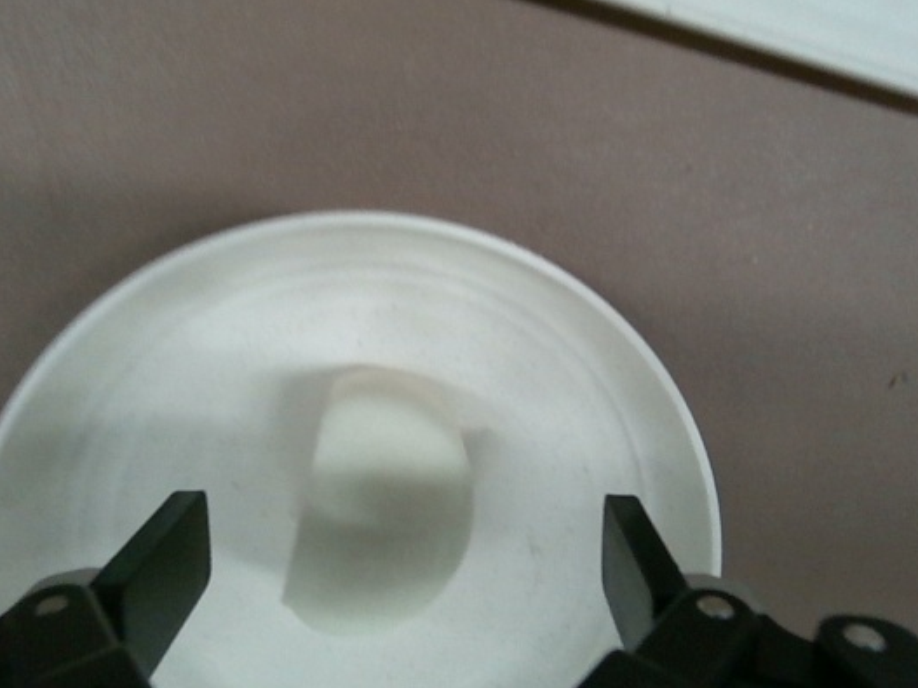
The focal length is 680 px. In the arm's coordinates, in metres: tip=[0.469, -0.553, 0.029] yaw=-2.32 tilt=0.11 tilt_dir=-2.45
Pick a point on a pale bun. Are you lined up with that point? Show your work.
Pale bun: at (382, 483)
Where the gripper would land: (401, 496)
Gap right in the image ≈ -0.005 m
Gap up in the image ≈ 0.004 m
Image right, in the arm's axes = (cos(yaw), sin(yaw)) = (cos(-2.32), sin(-2.32)) = (-0.681, -0.732)
Image up, in the arm's axes = (-sin(yaw), cos(yaw)) = (0.732, -0.681)
Move = gap right * image right + gap up * image up = -0.005 * (-0.681, -0.732) + 0.004 * (0.732, -0.681) = (0.006, 0.001) m
Target = tip + move = (0.469, -0.553) + (0.006, 0.001) = (0.475, -0.552) m
Distance to move = sqrt(0.006^2 + 0.001^2) = 0.006 m
Lined up (within 0.02 m)? 0.006 < 0.02, so yes
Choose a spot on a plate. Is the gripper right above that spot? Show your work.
Plate: at (323, 236)
Where the gripper would land: (401, 496)
Gap right in the image ≈ -0.017 m
Gap up in the image ≈ 0.073 m
Image right, in the arm's axes = (cos(yaw), sin(yaw)) = (cos(-2.32), sin(-2.32)) = (-0.681, -0.732)
Image up, in the arm's axes = (-sin(yaw), cos(yaw)) = (0.732, -0.681)
Move = gap right * image right + gap up * image up = -0.017 * (-0.681, -0.732) + 0.073 * (0.732, -0.681) = (0.065, -0.037) m
Target = tip + move = (0.469, -0.553) + (0.065, -0.037) = (0.534, -0.590) m
Distance to move = sqrt(0.065^2 + (-0.037)^2) = 0.075 m
Lined up (within 0.02 m)? 0.075 >= 0.02, so no
